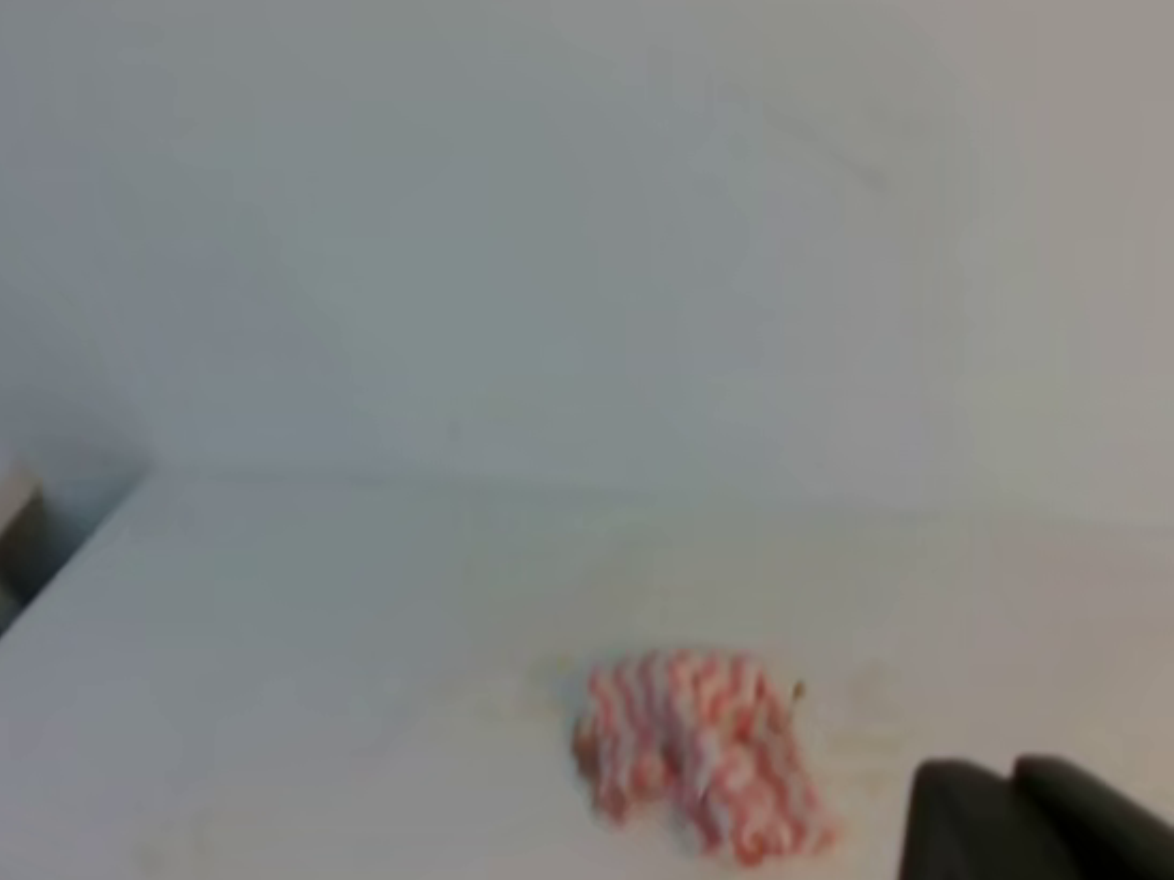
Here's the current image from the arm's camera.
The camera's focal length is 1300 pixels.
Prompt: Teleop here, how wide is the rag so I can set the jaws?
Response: My estimate is 9.2 cm.

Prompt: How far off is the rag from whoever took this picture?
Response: I'd estimate 53.8 cm.

